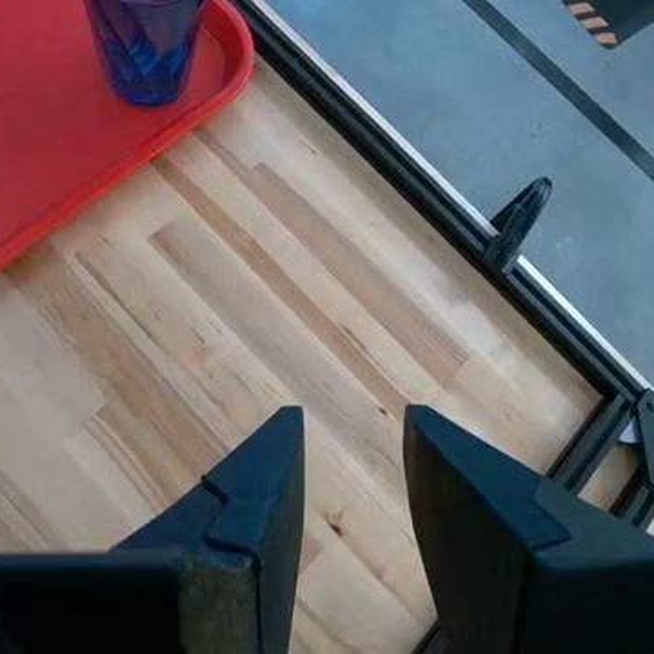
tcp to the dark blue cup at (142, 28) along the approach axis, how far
Approximately 12.8 inches.
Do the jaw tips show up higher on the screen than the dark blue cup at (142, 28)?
No.
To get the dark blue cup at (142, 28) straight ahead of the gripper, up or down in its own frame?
Up.
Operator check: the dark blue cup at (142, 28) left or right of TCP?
Left.
